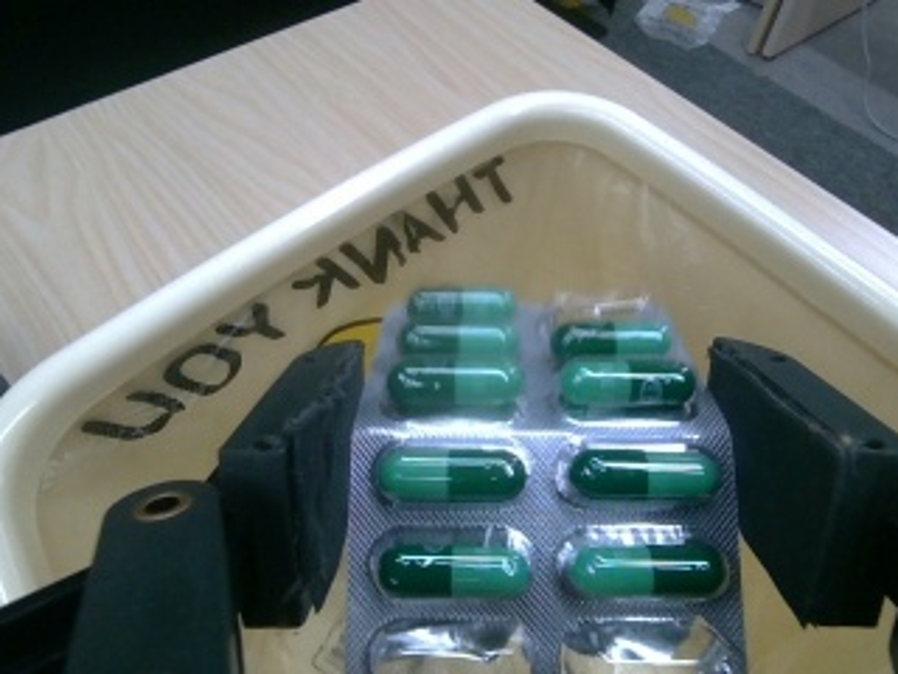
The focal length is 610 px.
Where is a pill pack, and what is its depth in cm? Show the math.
Position in the image: (543, 554)
Opposite edges: (352, 480), (733, 480)
Span in the image = 733 − 352 = 381 px
True span ≈ 5.0 cm
Depth = focal length × true span / span in the image = 610 × 5.0 / 381 = 8.0 cm
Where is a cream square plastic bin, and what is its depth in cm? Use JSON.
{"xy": [548, 200], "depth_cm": 16.9}
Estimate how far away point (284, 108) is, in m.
0.38
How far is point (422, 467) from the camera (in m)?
0.08
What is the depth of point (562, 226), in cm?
17.5
